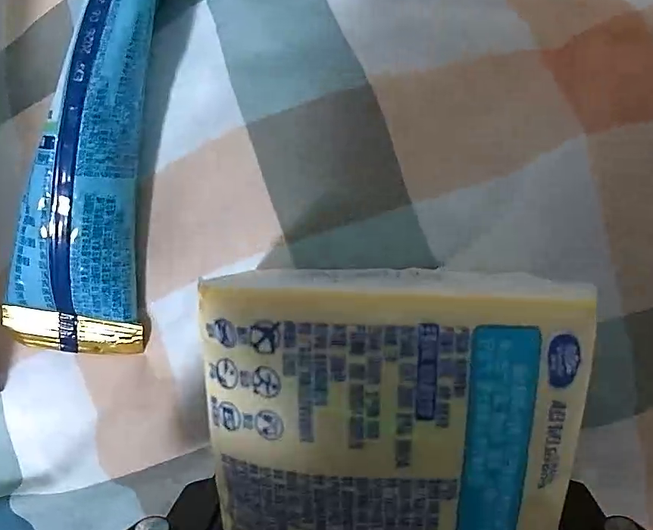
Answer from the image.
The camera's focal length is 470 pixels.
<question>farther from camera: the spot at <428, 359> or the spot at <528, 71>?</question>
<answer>The spot at <528, 71></answer>
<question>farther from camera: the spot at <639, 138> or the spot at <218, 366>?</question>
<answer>The spot at <639, 138></answer>
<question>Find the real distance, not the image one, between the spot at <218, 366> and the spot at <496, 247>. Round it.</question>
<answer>Approx. 0.07 meters</answer>
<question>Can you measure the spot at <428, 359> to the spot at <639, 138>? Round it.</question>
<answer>Approx. 0.08 meters</answer>
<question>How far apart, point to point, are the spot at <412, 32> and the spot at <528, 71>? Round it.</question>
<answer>Approx. 0.03 meters</answer>
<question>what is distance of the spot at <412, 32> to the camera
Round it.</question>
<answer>Approx. 0.10 meters</answer>
